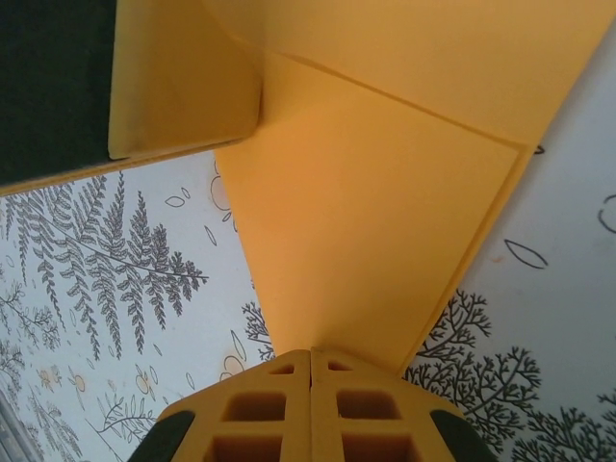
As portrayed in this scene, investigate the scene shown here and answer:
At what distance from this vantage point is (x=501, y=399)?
7.2cm

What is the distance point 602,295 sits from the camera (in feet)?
0.198

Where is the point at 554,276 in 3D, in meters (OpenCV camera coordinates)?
(0.042, 0.008, 0.064)

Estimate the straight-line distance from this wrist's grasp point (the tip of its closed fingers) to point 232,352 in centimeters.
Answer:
3.1

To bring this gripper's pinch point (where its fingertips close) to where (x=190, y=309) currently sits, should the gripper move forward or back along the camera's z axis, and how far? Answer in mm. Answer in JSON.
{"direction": "forward", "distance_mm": 28}

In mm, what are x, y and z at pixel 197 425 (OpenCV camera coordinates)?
(-18, 31, 60)

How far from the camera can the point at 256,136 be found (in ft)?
0.302

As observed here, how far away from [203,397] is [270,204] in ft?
0.149

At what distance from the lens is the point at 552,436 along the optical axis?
6.8 cm

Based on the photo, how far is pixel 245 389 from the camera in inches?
2.83

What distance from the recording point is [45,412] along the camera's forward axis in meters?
0.212

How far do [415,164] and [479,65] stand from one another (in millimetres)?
19

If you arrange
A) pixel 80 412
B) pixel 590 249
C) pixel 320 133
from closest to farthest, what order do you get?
pixel 590 249 < pixel 320 133 < pixel 80 412

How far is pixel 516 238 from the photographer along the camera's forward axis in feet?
0.217

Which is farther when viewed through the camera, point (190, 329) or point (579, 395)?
point (190, 329)

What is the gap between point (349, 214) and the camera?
0.266 ft

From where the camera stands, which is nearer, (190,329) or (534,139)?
(534,139)

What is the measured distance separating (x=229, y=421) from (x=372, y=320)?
0.116 ft

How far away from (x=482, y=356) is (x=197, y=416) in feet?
0.174

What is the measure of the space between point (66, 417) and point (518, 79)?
242mm

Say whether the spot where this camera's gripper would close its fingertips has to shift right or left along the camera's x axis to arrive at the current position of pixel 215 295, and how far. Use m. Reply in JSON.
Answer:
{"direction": "left", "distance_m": 0.029}

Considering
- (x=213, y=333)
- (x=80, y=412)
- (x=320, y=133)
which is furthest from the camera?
(x=80, y=412)

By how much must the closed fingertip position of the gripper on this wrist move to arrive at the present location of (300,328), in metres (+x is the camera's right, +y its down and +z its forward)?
(-0.003, -0.010, 0.001)

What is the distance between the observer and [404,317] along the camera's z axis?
0.258 feet

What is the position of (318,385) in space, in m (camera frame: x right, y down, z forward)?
(0.002, 0.030, 0.072)
